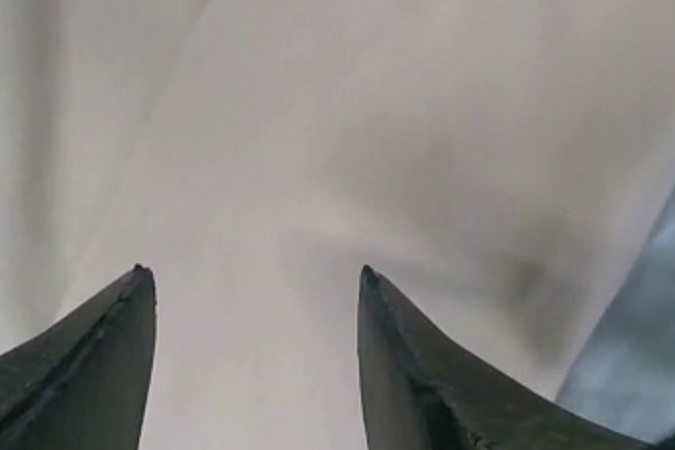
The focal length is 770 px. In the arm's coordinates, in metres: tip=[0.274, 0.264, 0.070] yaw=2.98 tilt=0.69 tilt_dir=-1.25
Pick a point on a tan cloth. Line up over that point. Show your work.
Tan cloth: at (318, 0)
Spot straight below the gripper: (345, 207)
Error right in the image ≈ -0.008 m
Error up in the image ≈ 0.052 m
Image right, in the arm's axes = (cos(yaw), sin(yaw)) = (cos(2.98), sin(2.98)) = (-0.987, 0.161)
Image up, in the arm's axes = (-sin(yaw), cos(yaw)) = (-0.161, -0.987)
Move = error right × image right + error up × image up = -0.008 × (-0.987, 0.161) + 0.052 × (-0.161, -0.987) = (0.000, -0.053) m
Target = tip + move = (0.274, 0.264) + (0.000, -0.053) = (0.274, 0.211) m
Distance to move = √(0.000² + (-0.053)²) = 0.053 m
Already lined up (within 0.02 m)? 0.053 ≥ 0.02, so no
